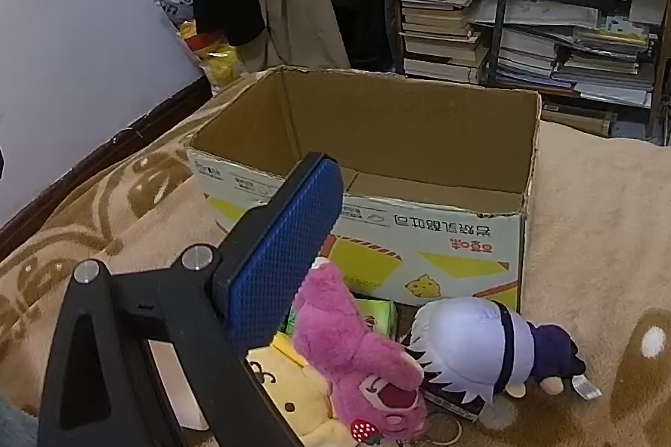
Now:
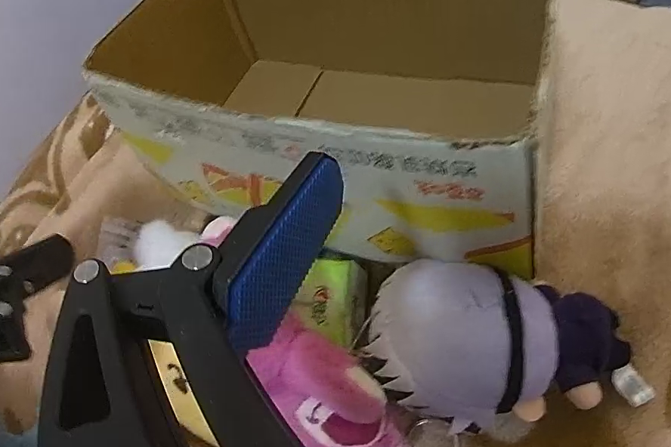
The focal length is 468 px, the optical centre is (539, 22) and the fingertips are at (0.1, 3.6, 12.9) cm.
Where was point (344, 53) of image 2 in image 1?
[376, 159]
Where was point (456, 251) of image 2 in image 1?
[468, 292]
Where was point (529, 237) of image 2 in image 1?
[517, 283]
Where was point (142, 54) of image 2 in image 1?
[229, 145]
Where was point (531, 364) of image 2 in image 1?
[517, 359]
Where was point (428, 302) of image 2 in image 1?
[454, 314]
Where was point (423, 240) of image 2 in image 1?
[446, 284]
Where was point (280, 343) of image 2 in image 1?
[354, 335]
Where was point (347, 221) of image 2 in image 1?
[394, 270]
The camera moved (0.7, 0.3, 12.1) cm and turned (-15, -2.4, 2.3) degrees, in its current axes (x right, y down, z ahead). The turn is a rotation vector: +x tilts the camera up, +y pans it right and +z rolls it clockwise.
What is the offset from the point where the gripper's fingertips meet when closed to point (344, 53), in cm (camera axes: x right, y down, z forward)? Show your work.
In image 1: (376, 159)
Lens distortion: noticeable, but triangulation still works here
With the camera's turn undone = (376, 159) rotated by (15, 2.4, -2.3) degrees = (407, 37)
Disparity in x = 407 - 344 = 63 px
Pixels from centre = 407 - 539 = -132 px
Depth = (focal length * move right - pixels from centre * move ahead) / disparity = (468 * 0.7 - (-132) * 12.1) / 63 = (327.6 - (-1597.2)) / 63 = 1924.8 / 63 = 30.6 cm
Right of the camera ≈ -13.6 cm
Down from the camera ≈ 2.1 cm
Offset = (right, down, depth) - fingertips = (-13.6, 2.1, 30.6) - (0.1, 3.6, 12.9) = (-13.7, -1.5, 17.7) cm
Between the fingers? no
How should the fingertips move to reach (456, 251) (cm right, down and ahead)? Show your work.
In image 1: (468, 292)
Lens distortion: too large to triangulate
Depth ≈ 18.8 cm
Right of the camera ≈ -3.7 cm
Down from the camera ≈ 10.2 cm
Offset = (right, down, depth) - fingertips = (-3.7, 10.2, 18.8) - (0.1, 3.6, 12.9) = (-3.8, 6.6, 5.9) cm
Between the fingers? no
